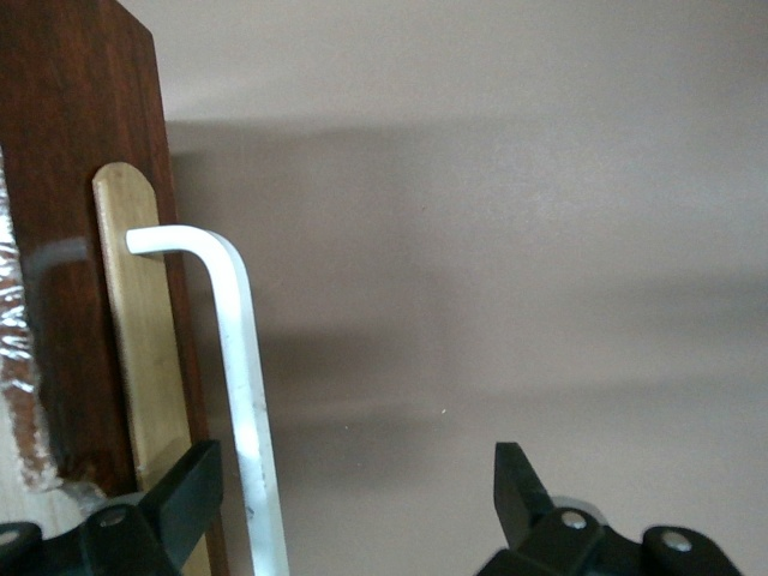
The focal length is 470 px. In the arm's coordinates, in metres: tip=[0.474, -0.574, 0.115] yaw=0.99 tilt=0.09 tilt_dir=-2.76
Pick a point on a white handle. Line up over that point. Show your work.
White handle: pixel (220, 257)
Spot straight below the gripper: (387, 386)
Error right in the image: about -0.034 m
Error up in the image: about 0.073 m
Image right, in the arm's axes = (cos(yaw), sin(yaw)) = (cos(0.99), sin(0.99)) = (0.549, 0.836)
Image up, in the arm's axes = (-sin(yaw), cos(yaw)) = (-0.836, 0.549)
Move = error right * image right + error up * image up = -0.034 * (0.549, 0.836) + 0.073 * (-0.836, 0.549) = (-0.080, 0.012) m
Target = tip + move = (0.474, -0.574) + (-0.080, 0.012) = (0.394, -0.562) m
Distance to move = sqrt((-0.080)^2 + 0.012^2) = 0.081 m
Lined up to begin with (within 0.02 m)? 0.081 >= 0.02, so no
